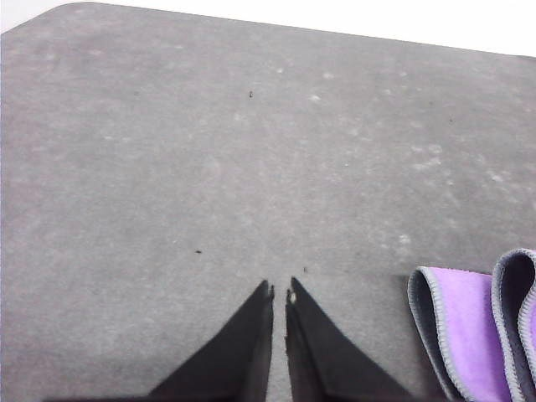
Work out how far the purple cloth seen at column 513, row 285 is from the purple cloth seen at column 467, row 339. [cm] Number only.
4.9
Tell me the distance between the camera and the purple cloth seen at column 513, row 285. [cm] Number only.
22.8
